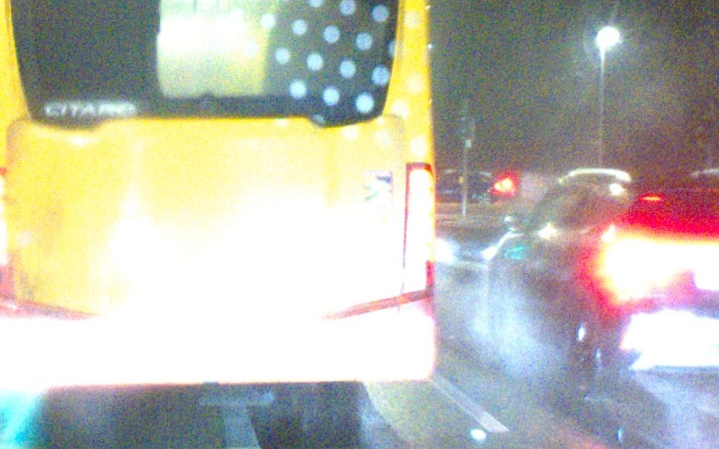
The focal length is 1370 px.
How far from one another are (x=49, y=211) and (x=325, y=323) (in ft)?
5.06

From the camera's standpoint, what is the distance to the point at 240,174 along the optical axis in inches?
280

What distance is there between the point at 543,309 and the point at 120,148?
15.2 ft

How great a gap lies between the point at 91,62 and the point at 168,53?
0.41 metres

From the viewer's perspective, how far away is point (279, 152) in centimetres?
710

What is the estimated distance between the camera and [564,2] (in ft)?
36.0

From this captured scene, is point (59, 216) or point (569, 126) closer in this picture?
point (59, 216)

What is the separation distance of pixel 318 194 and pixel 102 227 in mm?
1138

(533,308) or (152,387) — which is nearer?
(152,387)

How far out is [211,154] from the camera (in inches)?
278

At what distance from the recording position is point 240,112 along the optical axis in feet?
23.3

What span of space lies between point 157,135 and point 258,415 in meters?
1.86

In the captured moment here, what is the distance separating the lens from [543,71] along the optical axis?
11329mm

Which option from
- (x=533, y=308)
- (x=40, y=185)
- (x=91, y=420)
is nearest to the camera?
(x=40, y=185)

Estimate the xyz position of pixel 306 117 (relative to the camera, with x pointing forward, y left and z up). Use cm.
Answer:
(717, 27, 54)

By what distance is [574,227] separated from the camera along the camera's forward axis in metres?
9.75

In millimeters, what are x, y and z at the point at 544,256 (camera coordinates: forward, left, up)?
(10157, -1338, -221)

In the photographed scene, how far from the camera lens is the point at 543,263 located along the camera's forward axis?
33.5 feet

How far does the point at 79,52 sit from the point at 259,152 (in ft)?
3.50

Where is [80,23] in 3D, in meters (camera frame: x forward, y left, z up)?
(6.93, 1.44, 0.99)

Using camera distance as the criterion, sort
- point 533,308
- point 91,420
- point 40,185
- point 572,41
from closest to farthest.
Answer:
point 40,185 < point 91,420 < point 533,308 < point 572,41

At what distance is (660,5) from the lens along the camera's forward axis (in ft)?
36.3

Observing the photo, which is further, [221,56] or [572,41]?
[572,41]
